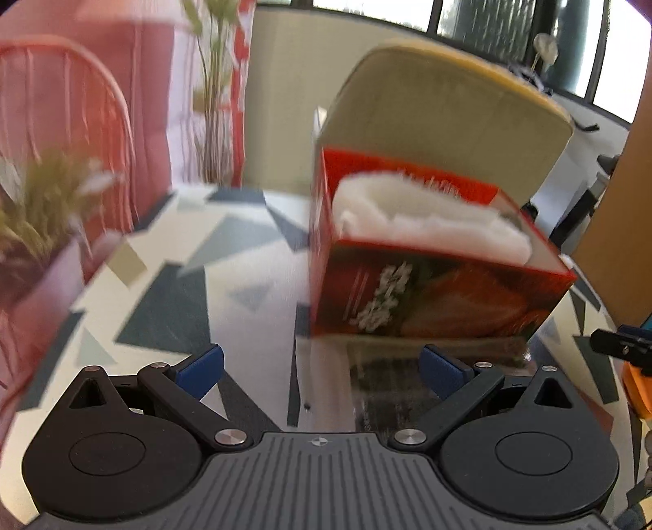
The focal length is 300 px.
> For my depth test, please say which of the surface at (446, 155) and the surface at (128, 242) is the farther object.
The surface at (446, 155)
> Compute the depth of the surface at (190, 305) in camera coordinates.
Approximately 32 centimeters
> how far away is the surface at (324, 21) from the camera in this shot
Approximately 112 centimeters
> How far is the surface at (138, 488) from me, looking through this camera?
Approximately 4 centimeters
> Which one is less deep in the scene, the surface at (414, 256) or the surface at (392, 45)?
The surface at (414, 256)
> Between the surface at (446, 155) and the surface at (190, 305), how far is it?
Approximately 44 centimeters
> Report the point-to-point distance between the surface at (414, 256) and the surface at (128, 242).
Approximately 39 centimeters
